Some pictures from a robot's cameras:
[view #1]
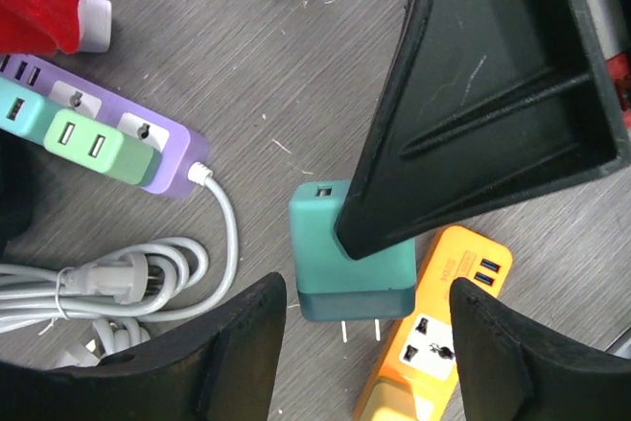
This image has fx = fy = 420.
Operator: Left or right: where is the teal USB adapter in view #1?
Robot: left
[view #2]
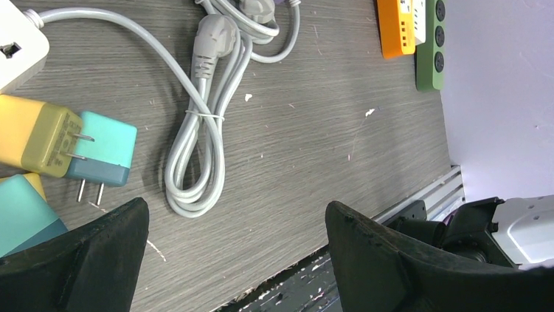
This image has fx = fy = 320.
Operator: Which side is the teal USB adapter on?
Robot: left
